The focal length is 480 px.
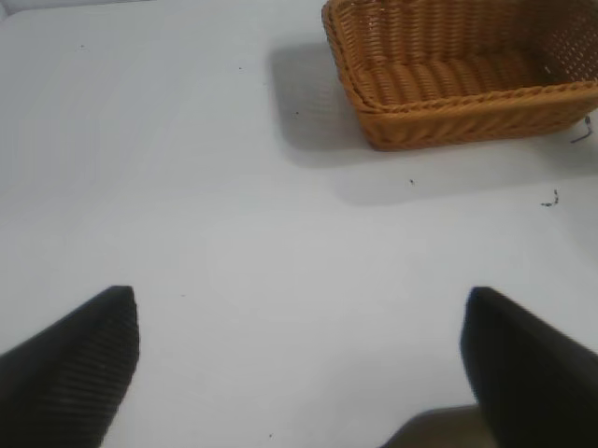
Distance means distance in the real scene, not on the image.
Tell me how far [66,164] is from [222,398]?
26.4cm

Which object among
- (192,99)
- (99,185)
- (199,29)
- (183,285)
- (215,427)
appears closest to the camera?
(215,427)

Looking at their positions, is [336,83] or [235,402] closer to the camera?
[235,402]

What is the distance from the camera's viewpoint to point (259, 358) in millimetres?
333

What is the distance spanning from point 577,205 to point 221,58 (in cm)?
38.1

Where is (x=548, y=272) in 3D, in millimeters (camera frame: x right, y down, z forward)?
(187, 46, 373)

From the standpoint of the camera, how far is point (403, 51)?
0.507 metres

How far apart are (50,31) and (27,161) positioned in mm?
209

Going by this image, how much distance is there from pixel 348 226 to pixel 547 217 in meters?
0.166

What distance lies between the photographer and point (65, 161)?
44.5cm

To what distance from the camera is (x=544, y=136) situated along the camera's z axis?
1.502 ft

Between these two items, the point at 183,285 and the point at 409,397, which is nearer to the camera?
the point at 409,397

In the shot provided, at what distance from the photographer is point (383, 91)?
0.488m

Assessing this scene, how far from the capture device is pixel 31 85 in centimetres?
51.0

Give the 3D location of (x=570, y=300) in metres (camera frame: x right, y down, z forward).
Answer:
(0.196, 0.065, 0.359)

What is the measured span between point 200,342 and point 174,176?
15.9cm

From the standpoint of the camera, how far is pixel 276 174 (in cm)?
43.2

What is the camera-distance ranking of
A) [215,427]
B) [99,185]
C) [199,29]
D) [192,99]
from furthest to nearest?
[199,29] > [192,99] > [99,185] > [215,427]

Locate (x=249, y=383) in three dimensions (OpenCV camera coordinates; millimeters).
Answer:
(-37, 115, 324)

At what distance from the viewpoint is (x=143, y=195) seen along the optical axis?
420mm

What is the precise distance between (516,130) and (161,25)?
0.409 metres

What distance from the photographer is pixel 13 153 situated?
0.452m
